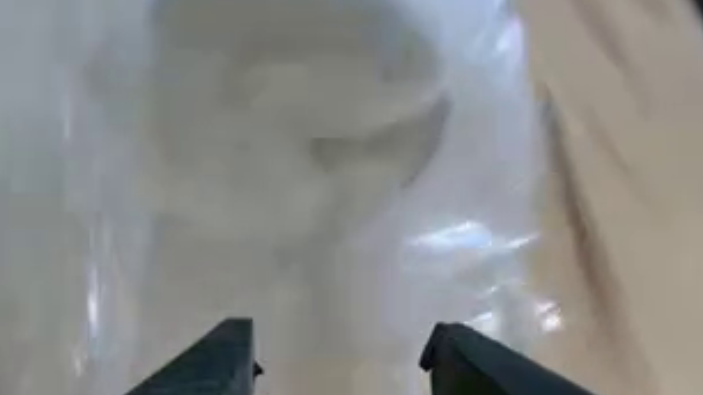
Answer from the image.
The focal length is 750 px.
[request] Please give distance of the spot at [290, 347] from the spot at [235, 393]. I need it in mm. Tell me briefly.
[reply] Somewhere around 127 millimeters.
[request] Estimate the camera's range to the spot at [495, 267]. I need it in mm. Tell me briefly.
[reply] 244 millimeters from the camera.
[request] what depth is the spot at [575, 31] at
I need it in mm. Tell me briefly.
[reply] That's 351 millimeters.
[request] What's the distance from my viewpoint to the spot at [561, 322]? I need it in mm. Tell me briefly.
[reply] About 237 millimeters.
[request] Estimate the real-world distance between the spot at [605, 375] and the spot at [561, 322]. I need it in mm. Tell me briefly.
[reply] My estimate is 20 millimeters.
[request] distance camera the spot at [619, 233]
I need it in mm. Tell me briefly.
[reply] 271 millimeters, roughly.
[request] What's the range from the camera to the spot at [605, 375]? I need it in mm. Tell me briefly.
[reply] 229 millimeters or so.
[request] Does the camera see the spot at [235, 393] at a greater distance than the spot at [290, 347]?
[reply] no
